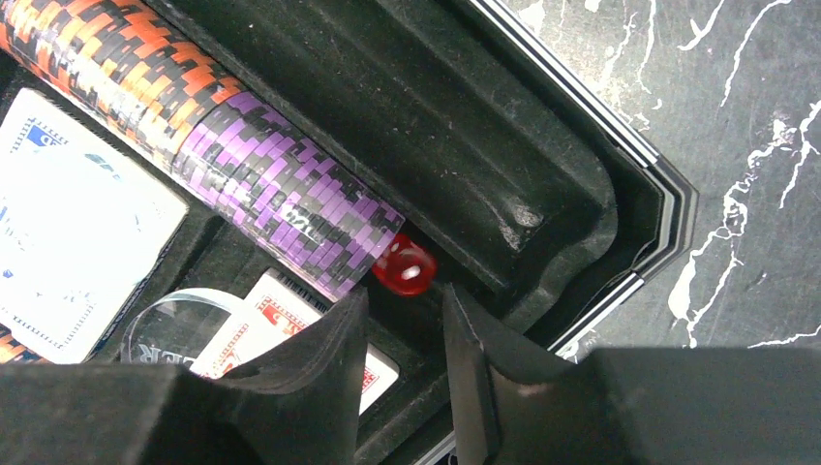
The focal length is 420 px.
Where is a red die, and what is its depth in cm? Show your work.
Pixel: (403, 268)
Opposite edges: (390, 290), (422, 248)
Size in the image = √((422 − 390)² + (290 − 248)²) = 53 px
Real size ≈ 2.0 cm
Depth = focal length × real size / size in the image = 420 × 2.0 / 53 = 15.8 cm
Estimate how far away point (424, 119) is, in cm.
15.3
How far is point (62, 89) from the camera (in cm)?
12.5
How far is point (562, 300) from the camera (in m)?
0.135
